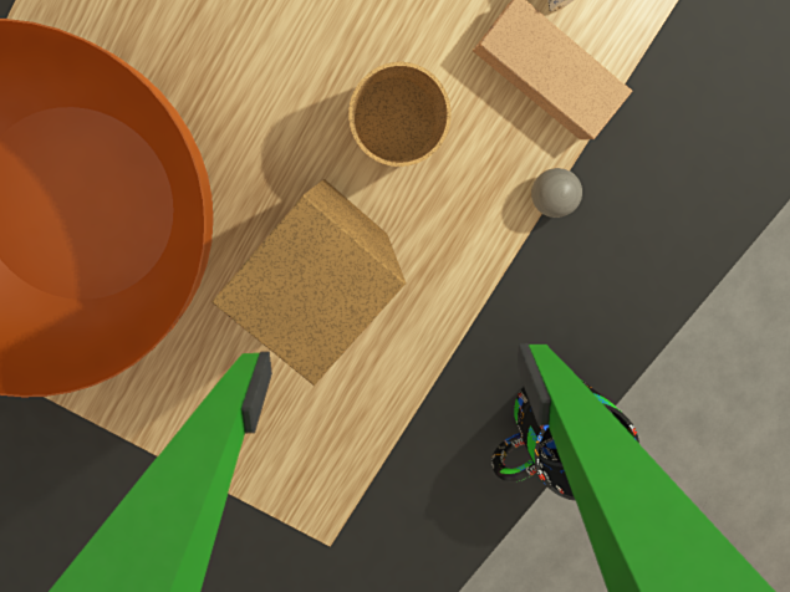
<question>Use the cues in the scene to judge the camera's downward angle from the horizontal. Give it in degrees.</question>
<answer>Around 77°.</answer>
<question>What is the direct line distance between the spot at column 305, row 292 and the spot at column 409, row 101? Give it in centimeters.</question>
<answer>Around 24 cm.</answer>
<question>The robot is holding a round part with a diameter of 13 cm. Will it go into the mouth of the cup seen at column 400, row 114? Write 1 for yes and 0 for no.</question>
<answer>0</answer>
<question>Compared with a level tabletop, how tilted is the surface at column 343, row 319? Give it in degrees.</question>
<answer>Around 0°.</answer>
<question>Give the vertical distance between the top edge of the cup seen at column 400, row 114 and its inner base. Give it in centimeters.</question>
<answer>Around 6 cm.</answer>
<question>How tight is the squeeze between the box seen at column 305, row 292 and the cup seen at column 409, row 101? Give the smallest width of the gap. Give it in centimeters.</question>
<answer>Around 4 cm.</answer>
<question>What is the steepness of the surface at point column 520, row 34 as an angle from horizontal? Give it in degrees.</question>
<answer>Around 0°.</answer>
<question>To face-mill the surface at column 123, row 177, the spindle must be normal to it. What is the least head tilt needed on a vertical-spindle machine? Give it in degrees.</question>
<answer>Around 0°.</answer>
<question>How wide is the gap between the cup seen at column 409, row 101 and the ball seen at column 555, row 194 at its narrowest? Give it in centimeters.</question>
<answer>Around 8 cm.</answer>
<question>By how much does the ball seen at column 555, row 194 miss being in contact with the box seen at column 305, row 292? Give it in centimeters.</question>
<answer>Around 12 cm.</answer>
